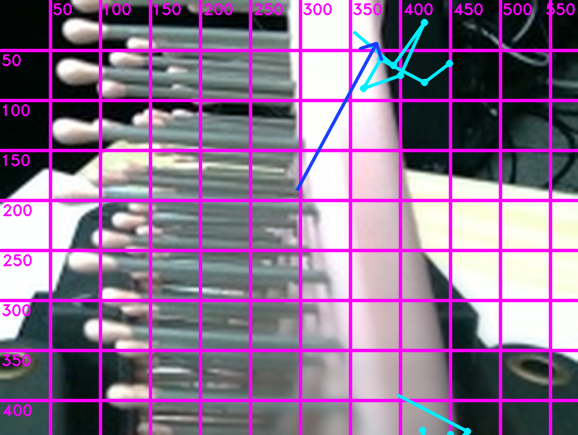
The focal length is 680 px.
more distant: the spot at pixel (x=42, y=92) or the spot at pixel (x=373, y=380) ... the spot at pixel (x=42, y=92)
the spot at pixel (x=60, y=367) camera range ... 7 cm
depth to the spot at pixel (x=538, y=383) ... 7 cm
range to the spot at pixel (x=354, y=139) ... 7 cm
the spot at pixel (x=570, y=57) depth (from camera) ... 179 cm
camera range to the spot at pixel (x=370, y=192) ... 7 cm
